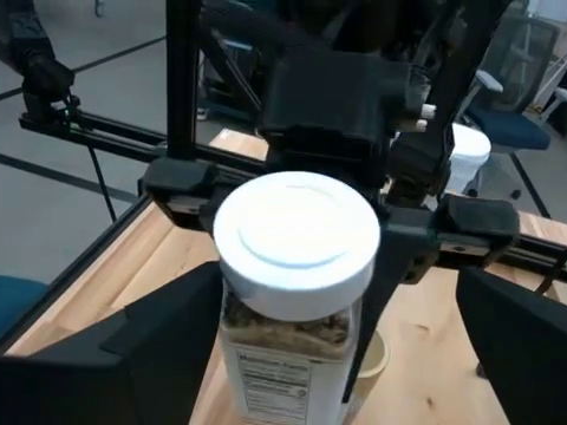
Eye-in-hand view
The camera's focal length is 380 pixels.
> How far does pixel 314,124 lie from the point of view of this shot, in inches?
5.5 inches
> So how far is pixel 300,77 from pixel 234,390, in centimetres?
11.4 centimetres
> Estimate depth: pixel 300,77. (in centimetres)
14.3 centimetres
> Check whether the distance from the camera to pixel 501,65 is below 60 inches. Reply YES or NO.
NO
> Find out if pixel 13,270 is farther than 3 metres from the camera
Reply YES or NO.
NO
